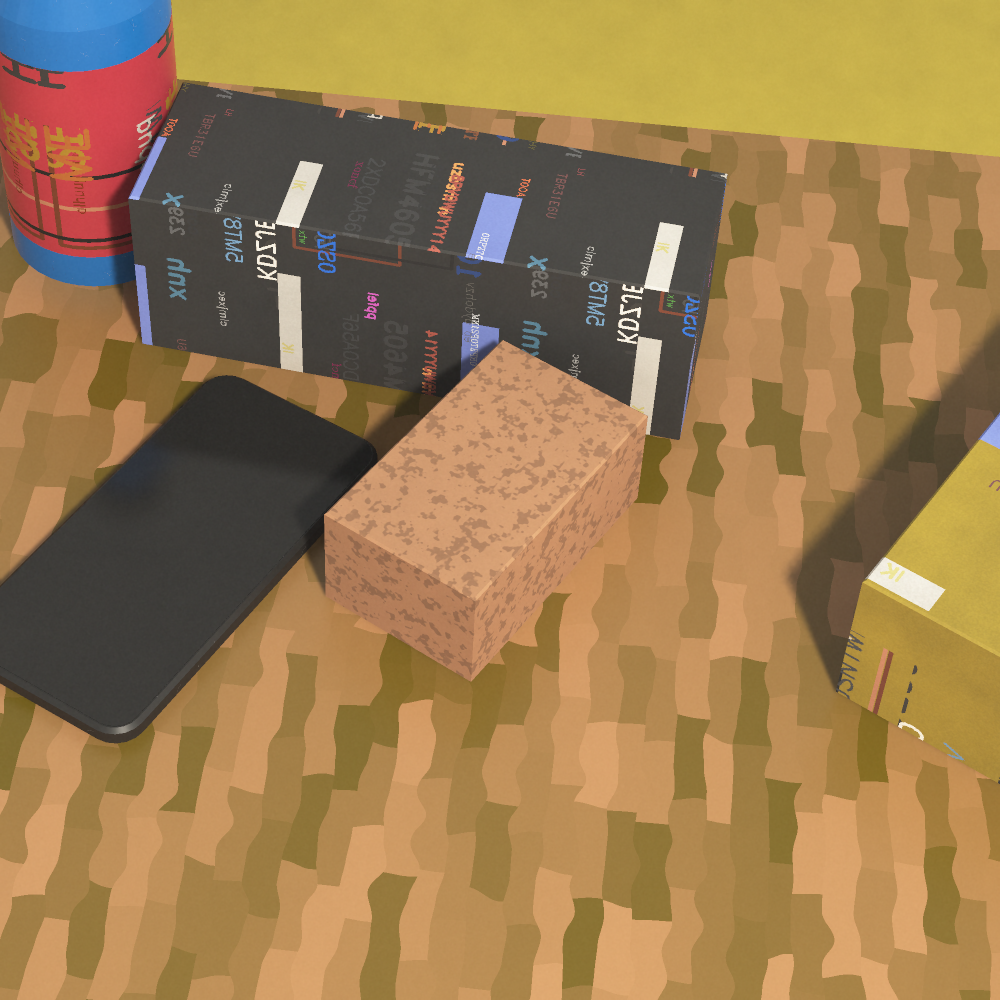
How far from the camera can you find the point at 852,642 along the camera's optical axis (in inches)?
30.81

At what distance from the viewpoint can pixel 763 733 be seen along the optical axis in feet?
2.600

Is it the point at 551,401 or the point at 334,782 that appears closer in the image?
the point at 334,782

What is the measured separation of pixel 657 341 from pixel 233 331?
158 millimetres

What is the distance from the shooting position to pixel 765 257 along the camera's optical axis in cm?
94.4

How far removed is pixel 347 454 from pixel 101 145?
0.143 meters

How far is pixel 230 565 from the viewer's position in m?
0.819

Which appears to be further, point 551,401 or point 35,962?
point 551,401

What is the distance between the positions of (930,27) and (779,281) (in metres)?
1.552

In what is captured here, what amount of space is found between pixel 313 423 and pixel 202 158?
0.335 feet

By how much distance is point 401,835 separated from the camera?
0.760 m

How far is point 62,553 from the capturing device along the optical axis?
0.820 meters

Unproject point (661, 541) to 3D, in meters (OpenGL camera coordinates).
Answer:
(0.057, -0.015, -0.845)

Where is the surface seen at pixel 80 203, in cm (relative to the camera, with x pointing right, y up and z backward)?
(-15.4, 10.9, -88.6)

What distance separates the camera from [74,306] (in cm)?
91.0

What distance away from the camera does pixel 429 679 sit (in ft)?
2.629

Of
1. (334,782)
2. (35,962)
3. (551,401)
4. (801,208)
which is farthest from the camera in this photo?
(801,208)
